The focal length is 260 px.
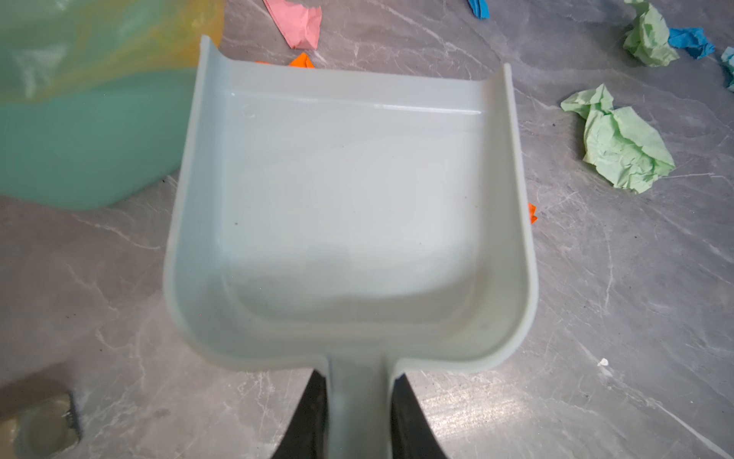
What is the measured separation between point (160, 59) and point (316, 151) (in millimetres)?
113

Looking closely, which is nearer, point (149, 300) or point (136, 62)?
point (136, 62)

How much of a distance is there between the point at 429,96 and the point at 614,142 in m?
0.35

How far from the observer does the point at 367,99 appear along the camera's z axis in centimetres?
12.4

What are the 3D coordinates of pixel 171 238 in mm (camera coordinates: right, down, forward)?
(-59, 4, 82)

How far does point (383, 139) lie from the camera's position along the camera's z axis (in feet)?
0.40

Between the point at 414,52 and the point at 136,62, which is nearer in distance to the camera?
the point at 136,62

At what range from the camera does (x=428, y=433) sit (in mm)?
70

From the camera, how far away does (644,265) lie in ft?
0.99

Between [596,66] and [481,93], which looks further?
[596,66]

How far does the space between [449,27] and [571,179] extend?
24.0 cm

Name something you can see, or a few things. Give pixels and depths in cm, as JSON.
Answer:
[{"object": "dustpan", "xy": [349, 198], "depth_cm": 11.8}]

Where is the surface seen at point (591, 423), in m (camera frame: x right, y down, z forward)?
(0.236, 0.187, 0.259)

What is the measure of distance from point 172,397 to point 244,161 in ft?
0.74

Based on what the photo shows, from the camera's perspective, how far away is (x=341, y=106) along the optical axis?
0.406 feet

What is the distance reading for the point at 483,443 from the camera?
243 mm

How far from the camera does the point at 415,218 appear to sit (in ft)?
0.39

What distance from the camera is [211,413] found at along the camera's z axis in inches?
8.76
